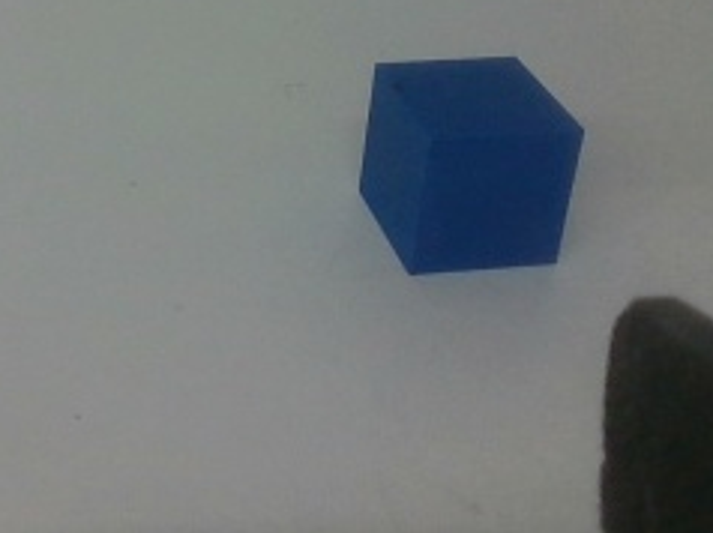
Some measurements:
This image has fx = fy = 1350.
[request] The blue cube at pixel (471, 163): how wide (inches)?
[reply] 2.8in
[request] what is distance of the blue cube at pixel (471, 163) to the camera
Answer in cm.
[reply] 42.2cm
